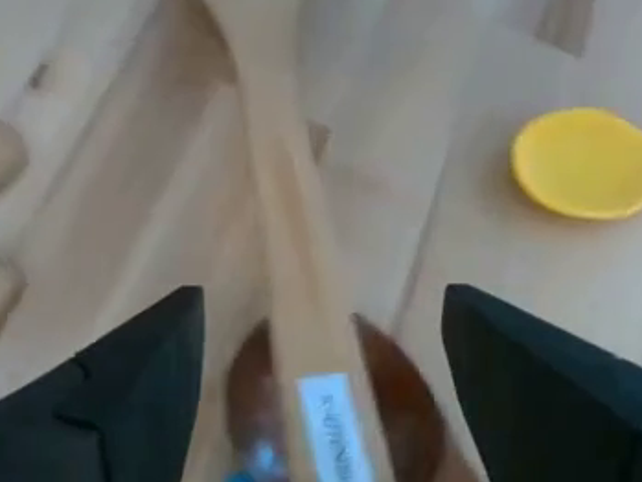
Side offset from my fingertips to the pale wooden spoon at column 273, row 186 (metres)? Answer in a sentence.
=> The TCP must translate sideways to align with the pale wooden spoon at column 273, row 186, by 0.011 metres to the left.
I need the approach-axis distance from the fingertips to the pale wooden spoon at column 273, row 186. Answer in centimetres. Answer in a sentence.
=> The fingertips would draw even with the pale wooden spoon at column 273, row 186 after a forward move of 9.6 centimetres.
